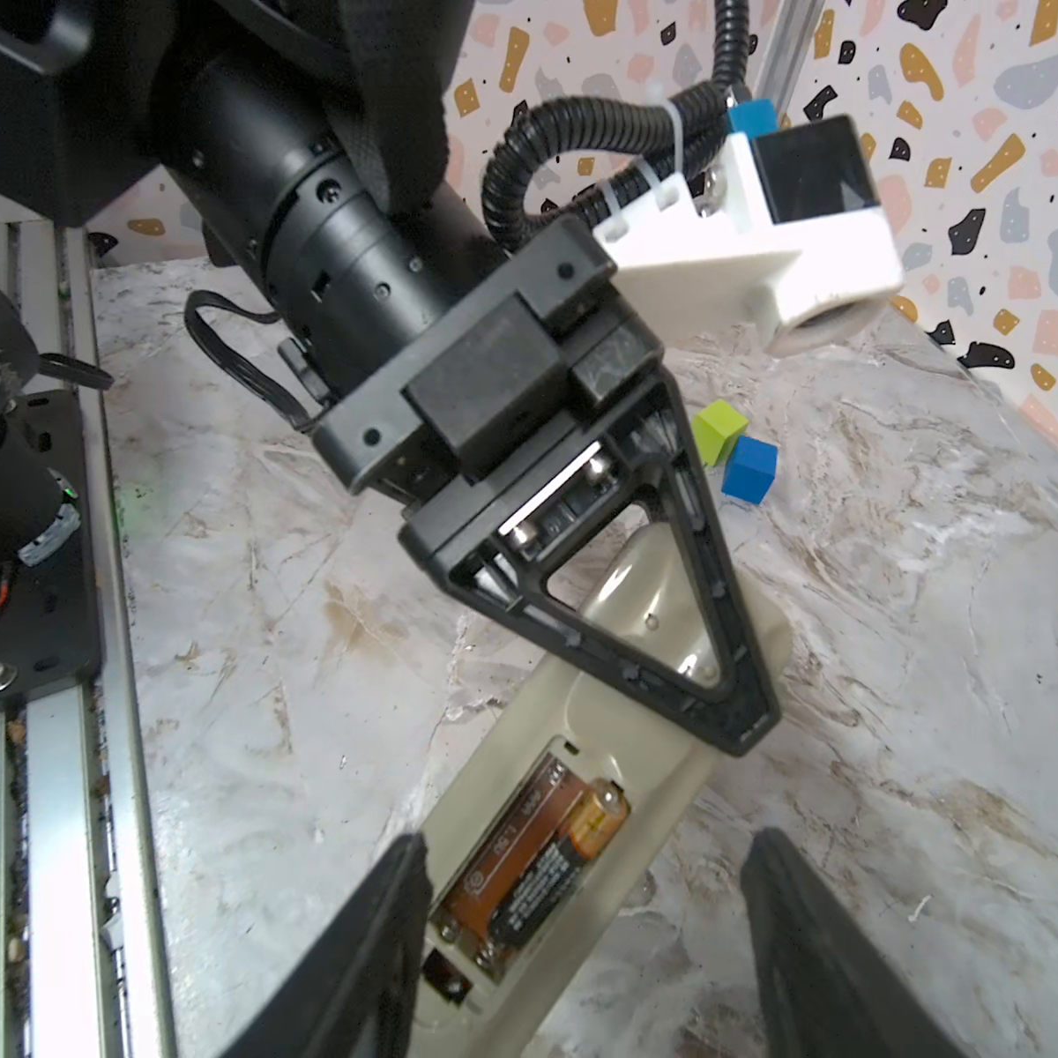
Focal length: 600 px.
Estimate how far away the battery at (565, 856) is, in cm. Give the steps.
True span: about 4.3 cm
Opposite edges: (498, 945), (619, 787)
Span in the image = sqrt((619 - 498)^2 + (945 - 787)^2) = 199 px
Distance = focal length * true span / span in the image = 600 * 4.3 / 199 = 13.0 cm
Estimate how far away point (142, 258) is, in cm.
53.9
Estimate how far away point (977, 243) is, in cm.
58.9
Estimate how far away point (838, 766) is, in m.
0.330
